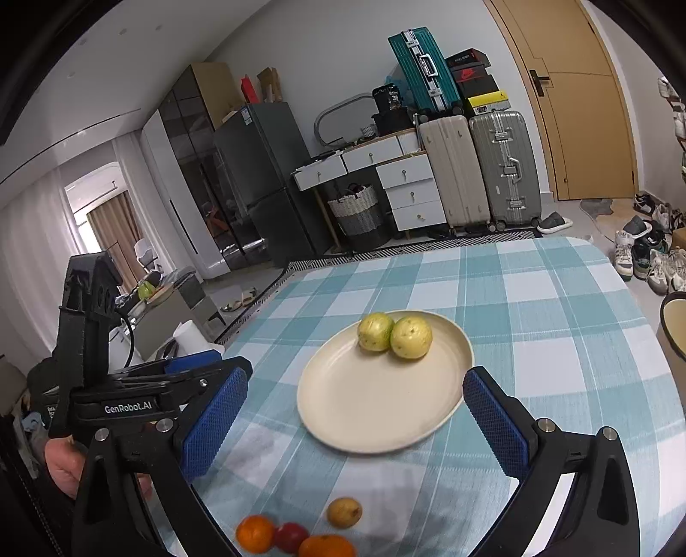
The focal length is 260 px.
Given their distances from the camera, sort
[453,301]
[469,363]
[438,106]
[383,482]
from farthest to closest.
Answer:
[438,106] → [453,301] → [469,363] → [383,482]

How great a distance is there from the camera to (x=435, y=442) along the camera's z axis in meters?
0.23

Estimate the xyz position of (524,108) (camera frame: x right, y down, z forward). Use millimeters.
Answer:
(1407, -1567, 1418)

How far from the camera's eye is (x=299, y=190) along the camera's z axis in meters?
2.16

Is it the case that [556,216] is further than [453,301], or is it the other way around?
[556,216]

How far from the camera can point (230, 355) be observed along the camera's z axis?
1.652 ft

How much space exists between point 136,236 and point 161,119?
198.1cm

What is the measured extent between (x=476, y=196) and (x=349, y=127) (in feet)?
4.20

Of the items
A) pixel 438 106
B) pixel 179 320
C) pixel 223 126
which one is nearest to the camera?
pixel 179 320

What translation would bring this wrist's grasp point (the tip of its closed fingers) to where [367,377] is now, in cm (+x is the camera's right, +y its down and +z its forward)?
(1.5, 6.8, 20.2)

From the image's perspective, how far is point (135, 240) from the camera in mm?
3194

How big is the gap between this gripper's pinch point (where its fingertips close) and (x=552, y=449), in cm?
9.7

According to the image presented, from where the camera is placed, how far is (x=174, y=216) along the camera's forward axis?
116.13 inches

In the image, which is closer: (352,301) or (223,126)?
(352,301)

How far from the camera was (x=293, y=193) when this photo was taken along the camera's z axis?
6.953 feet

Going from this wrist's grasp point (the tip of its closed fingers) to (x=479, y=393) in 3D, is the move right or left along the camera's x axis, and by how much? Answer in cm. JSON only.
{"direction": "right", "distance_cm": 4.9}

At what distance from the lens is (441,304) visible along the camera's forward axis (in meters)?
0.41

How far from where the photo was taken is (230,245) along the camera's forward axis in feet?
9.86

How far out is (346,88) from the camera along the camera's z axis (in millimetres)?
1805

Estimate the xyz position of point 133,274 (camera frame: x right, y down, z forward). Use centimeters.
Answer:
(-396.3, -39.5, 346.4)

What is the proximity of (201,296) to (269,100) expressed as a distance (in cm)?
199.8

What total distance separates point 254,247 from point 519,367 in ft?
9.86

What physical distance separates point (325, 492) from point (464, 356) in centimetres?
21.7

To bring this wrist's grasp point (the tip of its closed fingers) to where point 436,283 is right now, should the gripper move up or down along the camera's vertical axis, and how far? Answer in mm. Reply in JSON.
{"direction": "up", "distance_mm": 60}

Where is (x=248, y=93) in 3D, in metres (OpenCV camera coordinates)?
(-1.091, -2.066, 1.912)

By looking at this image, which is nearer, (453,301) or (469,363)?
(469,363)

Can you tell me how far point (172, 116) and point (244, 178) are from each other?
157.6cm
